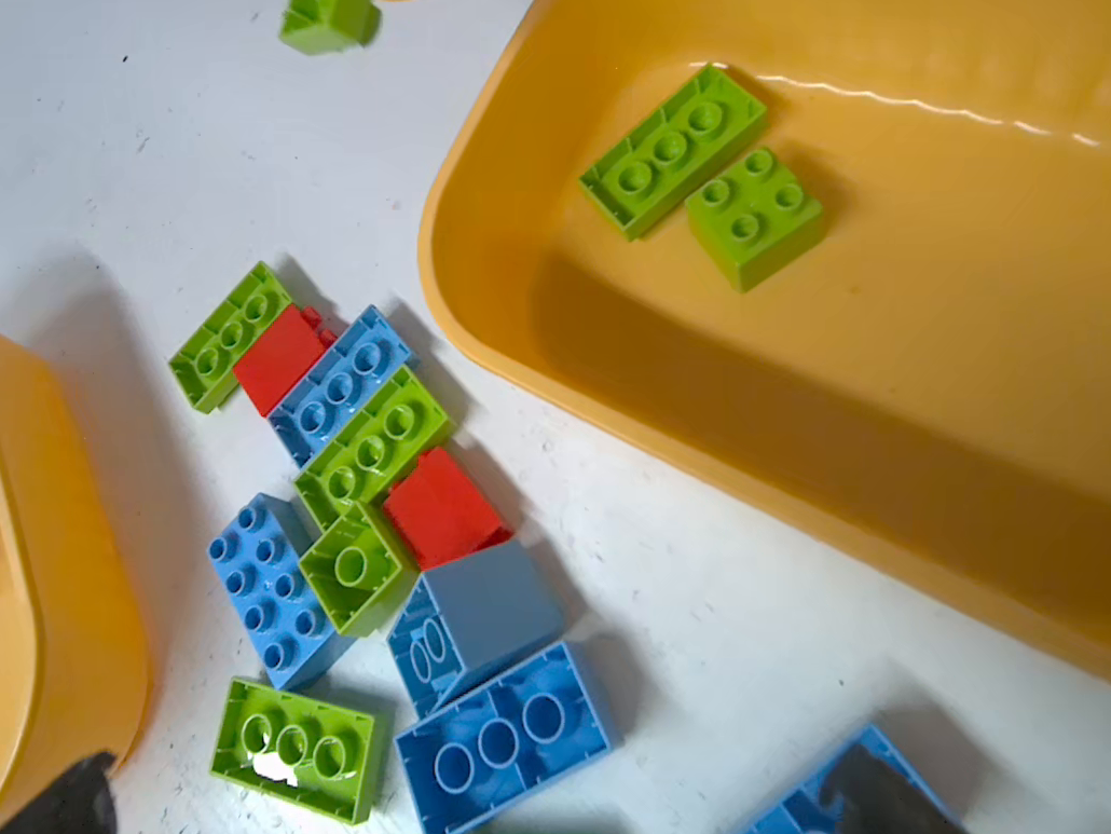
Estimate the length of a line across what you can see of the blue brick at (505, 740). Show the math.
True size ≈ 6.3 cm
Edges: (411, 794), (590, 692)
Apparent size = √((590 - 411)² + (794 - 692)²) = 206 px
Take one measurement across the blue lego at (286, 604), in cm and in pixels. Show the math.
True size ≈ 6.6 cm
Edges: (240, 510), (321, 673)
Apparent size = √((321 - 240)² + (673 - 510)²) = 182 px
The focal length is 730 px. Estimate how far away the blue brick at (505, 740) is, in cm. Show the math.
Depth = focal length · true size / apparent size = 730 · 6.3 / 206 = 22.3 cm
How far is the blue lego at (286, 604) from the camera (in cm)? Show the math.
Depth = focal length · true size / apparent size = 730 · 6.6 / 182 = 26.5 cm
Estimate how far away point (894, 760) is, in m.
0.18
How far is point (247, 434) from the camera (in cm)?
32.4
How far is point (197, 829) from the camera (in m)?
0.27
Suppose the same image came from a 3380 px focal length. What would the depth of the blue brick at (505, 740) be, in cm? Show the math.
Depth = focal length · true size / apparent size = 3380 · 6.3 / 206 = 103.4 cm
